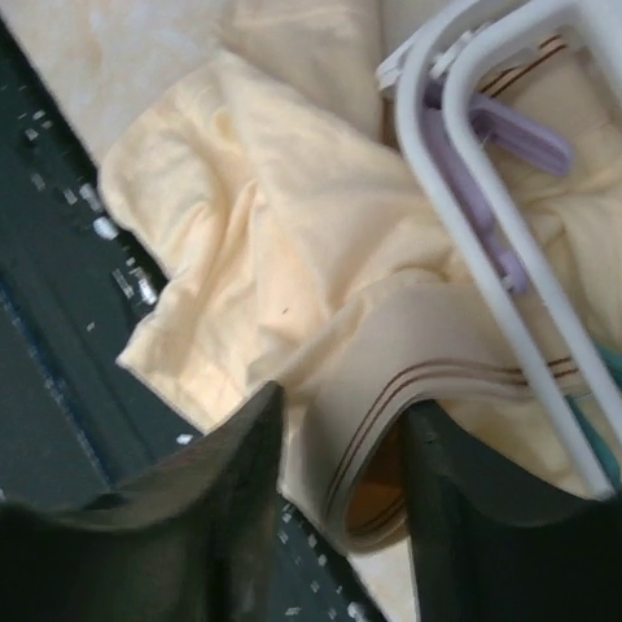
(1) Is the purple clip at pixel x=506, y=128 less than 110 mm away from the gripper tips or not? Reply YES or NO.
Solution: YES
